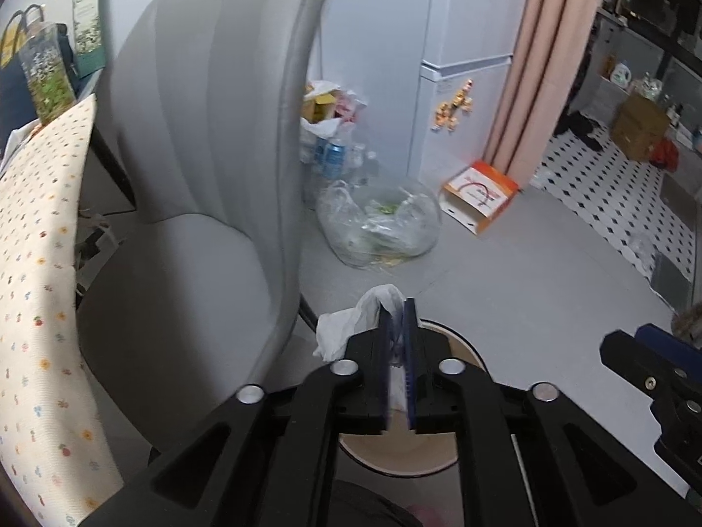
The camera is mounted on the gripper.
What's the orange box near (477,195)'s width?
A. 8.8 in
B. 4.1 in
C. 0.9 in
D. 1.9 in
A. 8.8 in
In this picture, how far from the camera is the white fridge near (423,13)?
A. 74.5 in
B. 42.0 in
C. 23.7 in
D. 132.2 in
C. 23.7 in
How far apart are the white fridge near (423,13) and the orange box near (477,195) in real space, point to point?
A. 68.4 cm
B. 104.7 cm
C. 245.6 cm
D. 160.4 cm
A. 68.4 cm
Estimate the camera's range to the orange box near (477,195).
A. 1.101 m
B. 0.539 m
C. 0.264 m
A. 1.101 m
